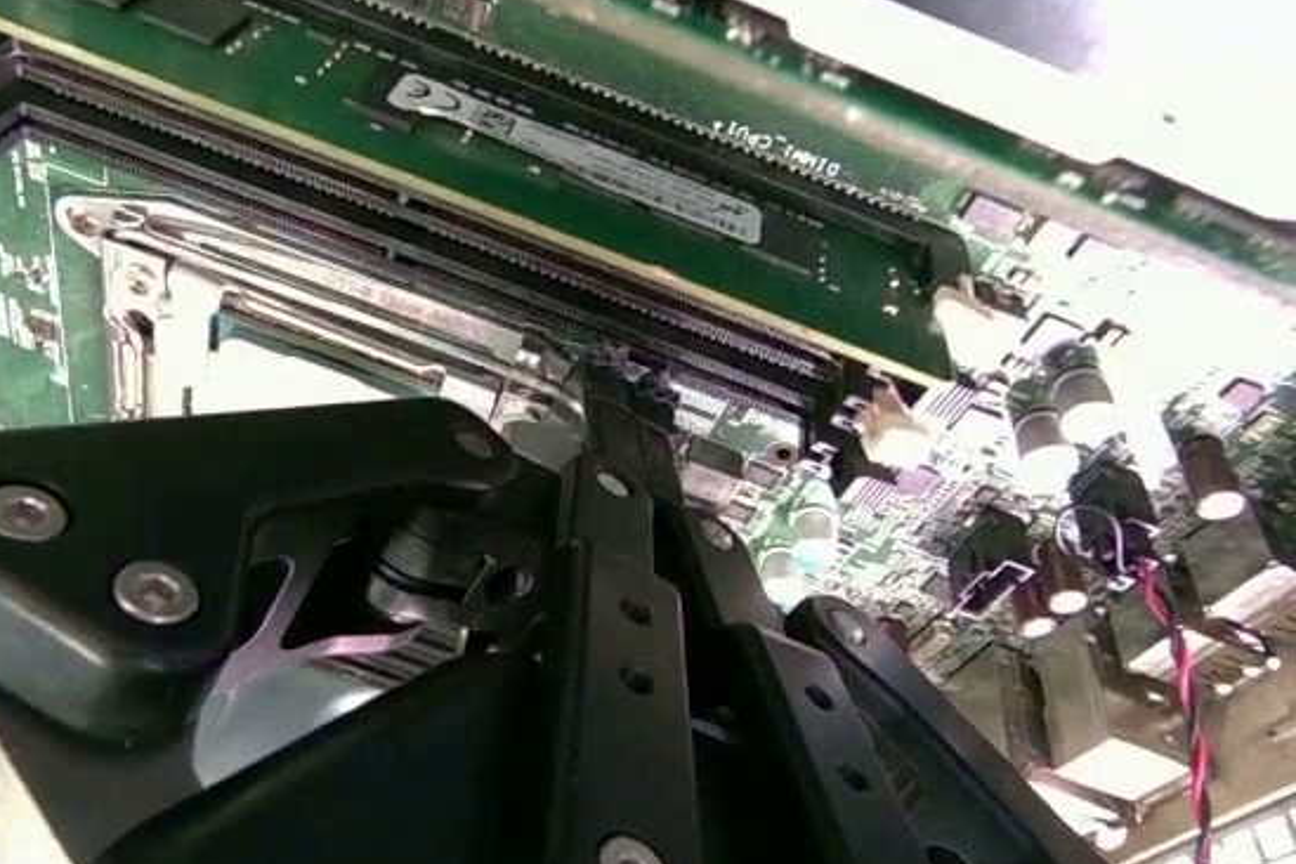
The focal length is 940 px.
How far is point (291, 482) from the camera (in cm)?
9.0
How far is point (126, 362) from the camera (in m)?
0.172
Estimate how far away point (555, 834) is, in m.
0.062
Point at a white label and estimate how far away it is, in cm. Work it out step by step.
Pixel: (591, 161)
Edge pixels: (395, 86), (760, 228)
Span in pixels = √((760 − 395)² + (228 − 86)²) = 392 px
Actual span ≈ 4.7 cm
Distance = focal length × actual span / span in pixels = 940 × 4.7 / 392 = 11.3 cm
